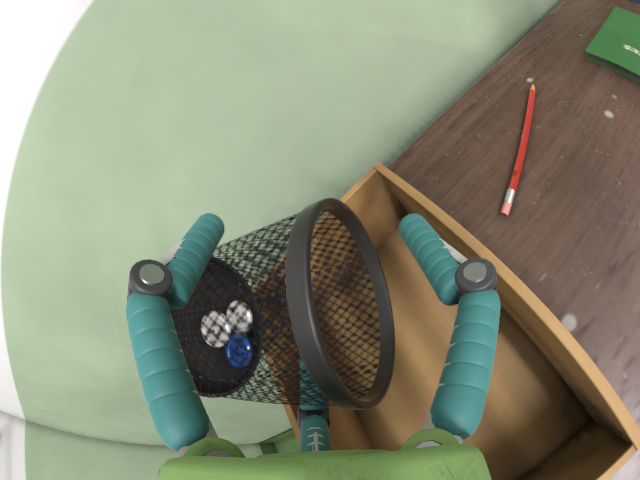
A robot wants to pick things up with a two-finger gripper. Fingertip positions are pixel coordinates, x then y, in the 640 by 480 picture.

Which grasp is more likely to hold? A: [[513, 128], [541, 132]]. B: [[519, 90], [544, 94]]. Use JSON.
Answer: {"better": "A", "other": "off_balance"}

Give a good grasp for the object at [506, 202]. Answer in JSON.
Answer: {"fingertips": [[510, 137], [539, 142]]}

